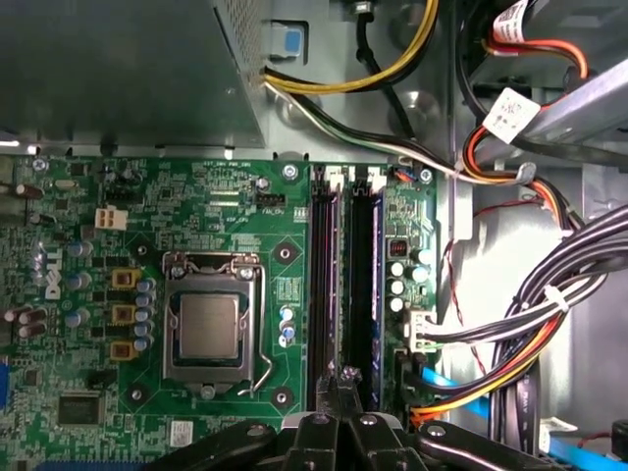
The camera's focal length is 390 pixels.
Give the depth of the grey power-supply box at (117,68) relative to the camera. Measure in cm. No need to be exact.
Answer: The camera is 13 centimetres from the grey power-supply box at (117,68).
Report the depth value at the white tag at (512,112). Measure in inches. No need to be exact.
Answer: I'd say 5 inches.
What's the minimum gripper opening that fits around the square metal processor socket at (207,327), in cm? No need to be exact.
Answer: Best guess: 3 centimetres.
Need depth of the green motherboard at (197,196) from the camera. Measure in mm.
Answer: It's about 206 millimetres away.
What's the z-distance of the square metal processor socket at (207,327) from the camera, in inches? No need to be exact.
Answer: Approximately 8 inches.
